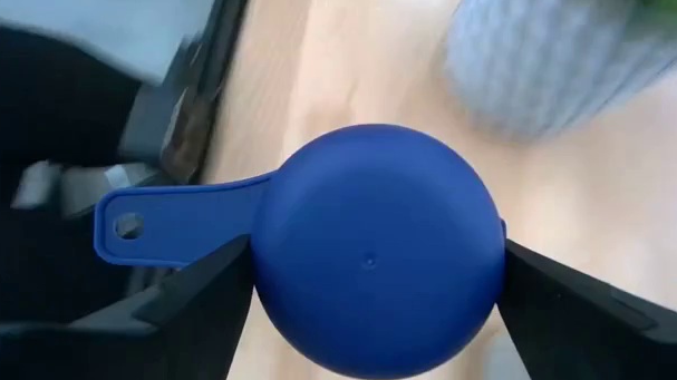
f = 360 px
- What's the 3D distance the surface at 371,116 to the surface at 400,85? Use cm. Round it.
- They're about 4cm apart.
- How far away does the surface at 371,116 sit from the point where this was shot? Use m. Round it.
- I'd estimate 0.27m.
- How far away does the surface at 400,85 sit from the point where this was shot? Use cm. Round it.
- The surface at 400,85 sits about 28cm away.
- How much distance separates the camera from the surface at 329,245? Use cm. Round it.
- About 8cm from the camera.
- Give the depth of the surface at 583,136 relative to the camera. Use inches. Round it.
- Its depth is about 11in.
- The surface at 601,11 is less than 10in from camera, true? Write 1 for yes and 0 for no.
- 1
